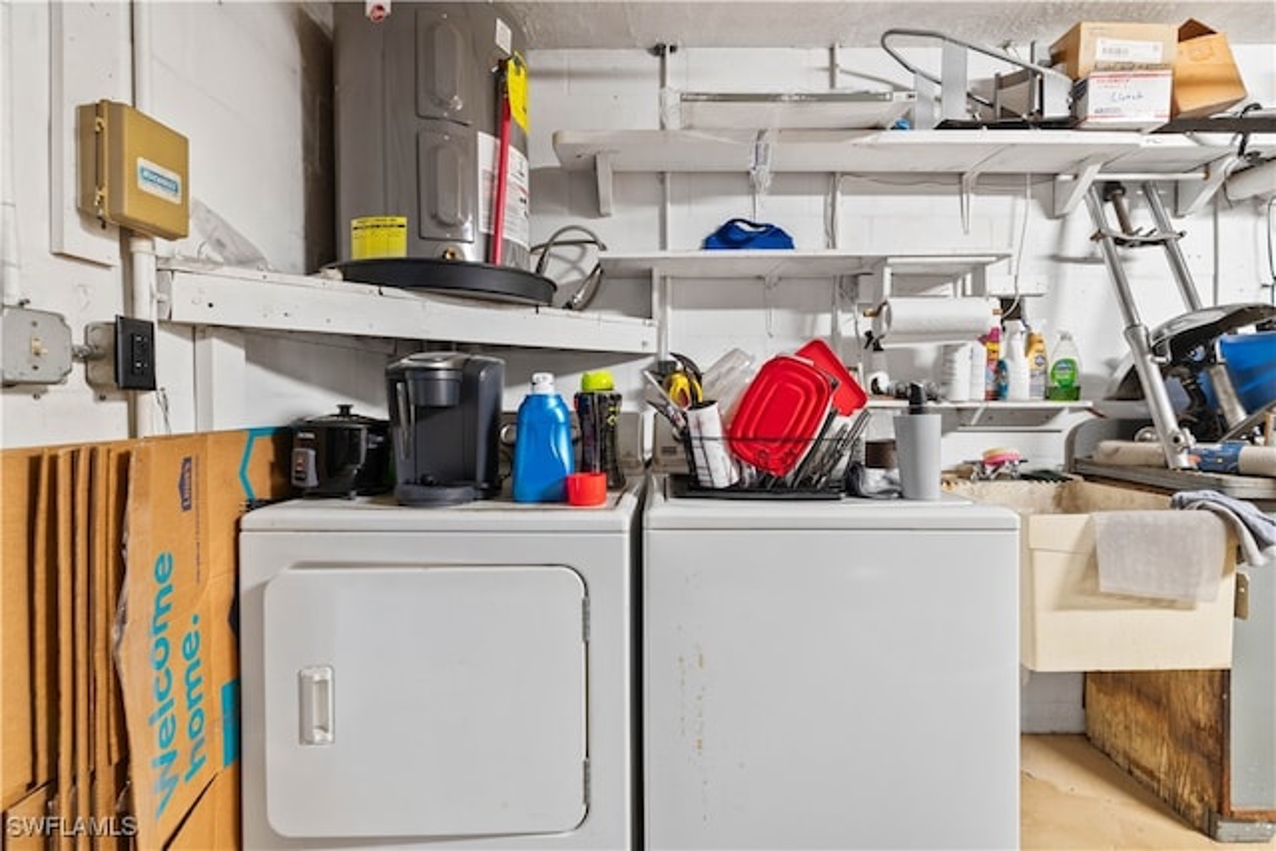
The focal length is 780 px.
What's the electrical box at [132, 170]'s width in metres? Answer in JSON.
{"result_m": 0.22}
What's the coffee maker at [445, 427]'s width in metres? Answer in JSON.
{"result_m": 0.23}
Estimate the actual length of the black round tray at [451, 278]. (in metres) Answer in JSON.
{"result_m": 0.53}
